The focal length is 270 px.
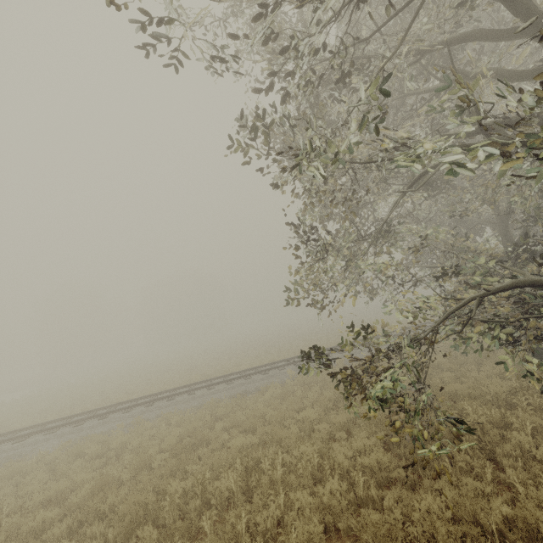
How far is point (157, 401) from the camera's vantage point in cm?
1494

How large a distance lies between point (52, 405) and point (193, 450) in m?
17.4

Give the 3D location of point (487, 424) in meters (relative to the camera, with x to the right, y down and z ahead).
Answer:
(5.13, 3.64, 6.45)

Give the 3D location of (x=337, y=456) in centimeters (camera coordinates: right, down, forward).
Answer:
(167, 467, 688)

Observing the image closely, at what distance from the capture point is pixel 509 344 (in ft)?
23.0

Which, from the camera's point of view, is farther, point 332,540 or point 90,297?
point 90,297

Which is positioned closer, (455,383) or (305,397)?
(455,383)

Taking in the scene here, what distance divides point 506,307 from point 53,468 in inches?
604

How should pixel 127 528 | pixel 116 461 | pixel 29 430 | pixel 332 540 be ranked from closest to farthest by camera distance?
1. pixel 332 540
2. pixel 127 528
3. pixel 116 461
4. pixel 29 430

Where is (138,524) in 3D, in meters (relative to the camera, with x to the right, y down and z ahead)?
(-2.89, 5.51, 5.91)

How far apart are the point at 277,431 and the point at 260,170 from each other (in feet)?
25.1

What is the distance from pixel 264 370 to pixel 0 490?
11.6 m

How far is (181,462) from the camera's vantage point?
799cm

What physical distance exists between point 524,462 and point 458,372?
224 inches

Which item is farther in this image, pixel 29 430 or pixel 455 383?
pixel 29 430

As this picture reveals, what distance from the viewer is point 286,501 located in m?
5.72

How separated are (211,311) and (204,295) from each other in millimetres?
7582

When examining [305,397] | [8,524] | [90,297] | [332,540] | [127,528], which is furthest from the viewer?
[90,297]

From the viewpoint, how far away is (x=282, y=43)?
696cm

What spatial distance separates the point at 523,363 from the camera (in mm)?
5992

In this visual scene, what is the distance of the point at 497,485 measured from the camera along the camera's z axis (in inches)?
202

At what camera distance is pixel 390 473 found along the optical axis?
6.00m
